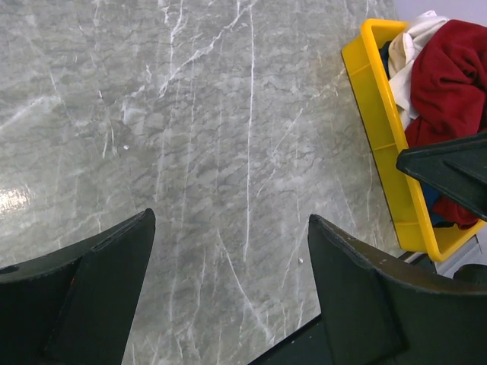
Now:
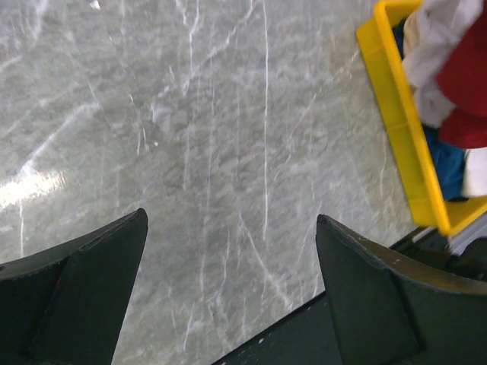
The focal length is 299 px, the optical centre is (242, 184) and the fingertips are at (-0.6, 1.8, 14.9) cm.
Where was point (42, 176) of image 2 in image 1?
out of view
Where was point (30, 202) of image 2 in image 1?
out of view
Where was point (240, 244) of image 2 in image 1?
[218, 266]
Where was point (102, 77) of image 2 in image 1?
[67, 68]
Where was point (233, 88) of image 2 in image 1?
[216, 94]
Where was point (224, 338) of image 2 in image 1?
out of view
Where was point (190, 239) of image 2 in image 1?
[160, 258]
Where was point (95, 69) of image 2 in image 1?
[59, 59]
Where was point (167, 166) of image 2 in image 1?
[136, 173]
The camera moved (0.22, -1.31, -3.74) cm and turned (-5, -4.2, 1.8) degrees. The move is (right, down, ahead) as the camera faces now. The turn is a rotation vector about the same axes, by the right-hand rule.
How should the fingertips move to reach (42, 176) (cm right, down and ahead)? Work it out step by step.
In image 1: out of view, so can't triangulate
Estimated depth ~ 27.9 cm
Right of the camera ~ -18.9 cm
Down from the camera ~ -0.8 cm
Offset = (right, down, depth) - fingertips = (-18.9, -0.8, 27.9) - (-0.6, 1.8, 14.9) = (-18.3, -2.6, 13.0) cm
Between the fingers? no
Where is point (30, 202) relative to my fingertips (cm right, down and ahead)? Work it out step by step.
In image 1: out of view, so can't triangulate
Estimated depth ~ 27.3 cm
Right of the camera ~ -19.7 cm
Down from the camera ~ 1.7 cm
Offset = (right, down, depth) - fingertips = (-19.7, 1.7, 27.3) - (-0.6, 1.8, 14.9) = (-19.1, -0.1, 12.4) cm
Between the fingers? no
